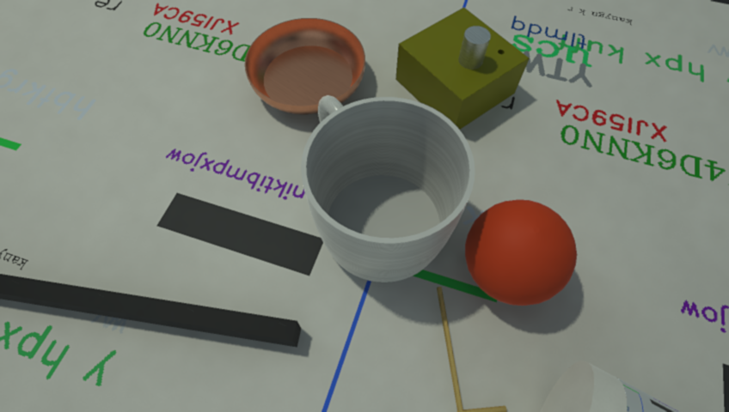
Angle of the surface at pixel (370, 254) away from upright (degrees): 1 deg
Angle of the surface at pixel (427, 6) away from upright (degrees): 90 deg
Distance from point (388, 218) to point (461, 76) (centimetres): 12 centimeters
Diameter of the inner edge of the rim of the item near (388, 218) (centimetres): 9 centimeters
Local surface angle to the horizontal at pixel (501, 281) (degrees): 65 deg
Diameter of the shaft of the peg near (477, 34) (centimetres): 2 centimeters
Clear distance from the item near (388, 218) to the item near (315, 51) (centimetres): 2 centimeters
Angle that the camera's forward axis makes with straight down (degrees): 28 deg
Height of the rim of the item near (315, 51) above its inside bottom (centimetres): 2 centimeters
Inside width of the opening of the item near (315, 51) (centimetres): 9 centimeters
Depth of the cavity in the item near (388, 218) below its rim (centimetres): 8 centimeters
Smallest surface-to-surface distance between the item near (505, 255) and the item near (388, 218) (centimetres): 1 centimeter
